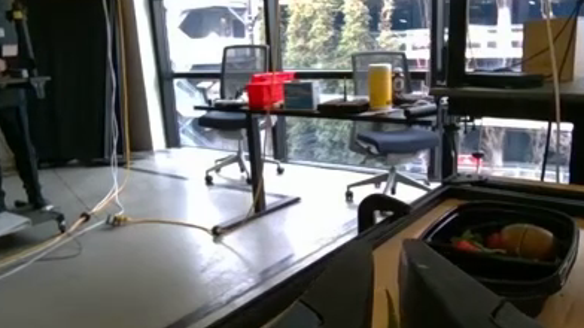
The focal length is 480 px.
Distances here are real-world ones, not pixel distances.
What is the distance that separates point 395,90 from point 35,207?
2.411m

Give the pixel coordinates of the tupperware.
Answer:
[502,249]

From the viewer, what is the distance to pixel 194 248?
2657 millimetres

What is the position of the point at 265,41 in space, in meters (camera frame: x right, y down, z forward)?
(-0.201, -1.011, 4.062)

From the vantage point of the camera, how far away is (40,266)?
8.491 ft

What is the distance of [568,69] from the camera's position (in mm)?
1090

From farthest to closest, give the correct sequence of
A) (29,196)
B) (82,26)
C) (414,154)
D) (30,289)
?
(82,26), (29,196), (414,154), (30,289)

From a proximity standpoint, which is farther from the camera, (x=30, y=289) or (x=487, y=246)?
(x=30, y=289)

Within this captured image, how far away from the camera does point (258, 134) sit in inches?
121.02

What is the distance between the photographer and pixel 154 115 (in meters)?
4.777

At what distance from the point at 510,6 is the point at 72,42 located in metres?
3.503

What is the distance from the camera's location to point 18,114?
3.198 m

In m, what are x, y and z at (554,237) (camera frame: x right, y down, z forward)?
(0.300, 0.084, 0.518)

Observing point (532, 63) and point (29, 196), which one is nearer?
point (532, 63)

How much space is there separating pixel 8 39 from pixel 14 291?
61.61 inches

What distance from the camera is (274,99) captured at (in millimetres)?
2554

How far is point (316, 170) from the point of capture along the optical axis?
4.014 meters

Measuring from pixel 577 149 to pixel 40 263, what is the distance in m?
2.569
